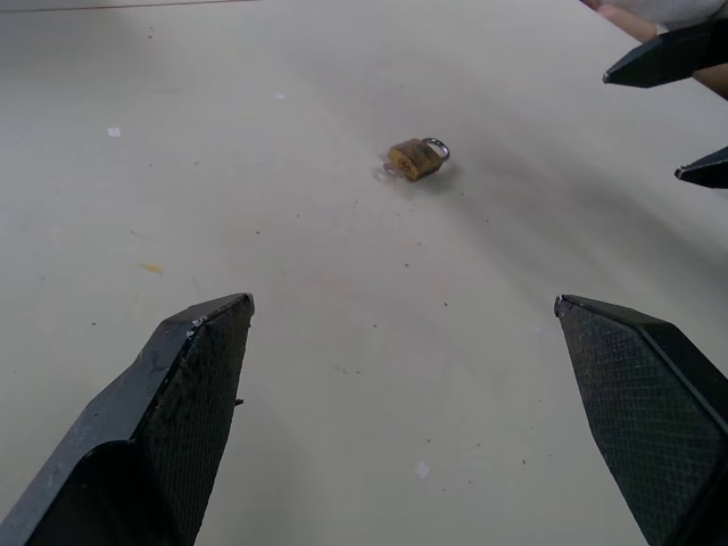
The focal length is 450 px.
1. Could you estimate how far pixel (346, 290) is from the camera, in millimetres?
190 millimetres
2. What depth does the camera see the padlock at (416, 157) at, in millimetres?
245 millimetres
3. How far is pixel (160, 26) away from the padlock at (416, 157), in millimetres?
173 millimetres
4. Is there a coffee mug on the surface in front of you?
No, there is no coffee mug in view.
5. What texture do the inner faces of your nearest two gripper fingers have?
They have a fine grid-like texture.
6. Between pixel (105, 334) and pixel (160, 26), which is further from where the shot was taken?
pixel (160, 26)
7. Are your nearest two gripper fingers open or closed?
They are open.
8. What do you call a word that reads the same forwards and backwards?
A palindrome.
